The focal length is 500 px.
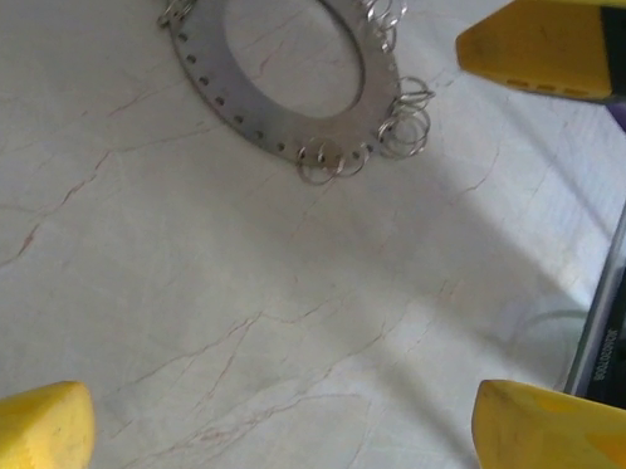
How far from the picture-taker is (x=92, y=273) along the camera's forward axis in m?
0.166

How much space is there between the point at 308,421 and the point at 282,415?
0.012 metres

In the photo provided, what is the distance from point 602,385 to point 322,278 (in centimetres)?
19.8

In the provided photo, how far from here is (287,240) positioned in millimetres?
217

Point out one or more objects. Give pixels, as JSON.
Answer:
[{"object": "keyring", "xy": [285, 45]}]

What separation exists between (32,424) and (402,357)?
0.185 metres

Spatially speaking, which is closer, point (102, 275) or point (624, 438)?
point (624, 438)

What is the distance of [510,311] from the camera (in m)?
0.290

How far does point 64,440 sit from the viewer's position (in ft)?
0.267

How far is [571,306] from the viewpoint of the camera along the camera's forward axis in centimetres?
32.7

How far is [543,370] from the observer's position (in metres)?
0.290

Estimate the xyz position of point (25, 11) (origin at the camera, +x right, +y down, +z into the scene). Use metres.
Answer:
(-0.111, -0.086, 0.181)

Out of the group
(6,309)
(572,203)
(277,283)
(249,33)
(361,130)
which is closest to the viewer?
(6,309)

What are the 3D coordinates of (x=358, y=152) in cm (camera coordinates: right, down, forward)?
(2.4, -4.3, 25.9)

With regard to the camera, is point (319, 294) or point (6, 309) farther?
point (319, 294)

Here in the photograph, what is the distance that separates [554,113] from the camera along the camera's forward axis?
0.400 metres

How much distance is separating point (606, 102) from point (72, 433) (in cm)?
23.3

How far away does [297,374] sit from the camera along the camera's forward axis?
0.200m
